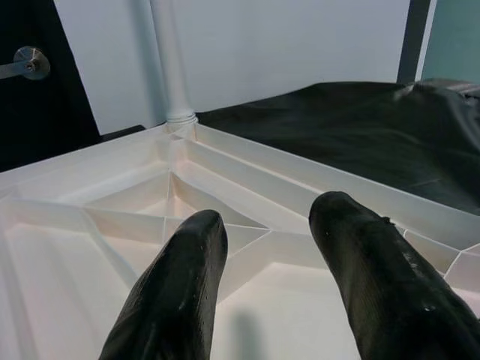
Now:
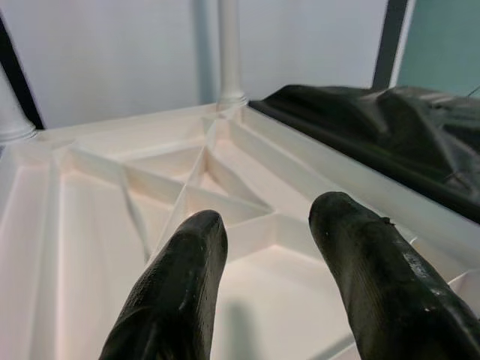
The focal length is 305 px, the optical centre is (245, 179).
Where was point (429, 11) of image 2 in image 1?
[454, 3]
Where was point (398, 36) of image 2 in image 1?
[422, 30]
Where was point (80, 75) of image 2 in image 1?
[129, 87]
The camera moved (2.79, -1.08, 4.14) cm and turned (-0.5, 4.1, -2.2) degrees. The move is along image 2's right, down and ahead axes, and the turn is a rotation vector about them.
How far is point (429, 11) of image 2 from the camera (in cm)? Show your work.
In image 1: (454, 3)
Lens distortion: small
With the camera's turn undone = (454, 3) rotated by (0.5, -4.1, 2.2) degrees = (431, 15)
Disparity in y = 15 - 11 = 4 px, too small to triangulate
Depth ≈ 79.0 cm
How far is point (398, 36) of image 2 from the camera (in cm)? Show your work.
In image 1: (422, 30)
Lens distortion: small
With the camera's turn undone = (422, 30) rotated by (0.5, -4.1, 2.2) degrees = (400, 39)
Disparity in y = 39 - 36 = 3 px, too small to triangulate
Depth ≈ 81.3 cm
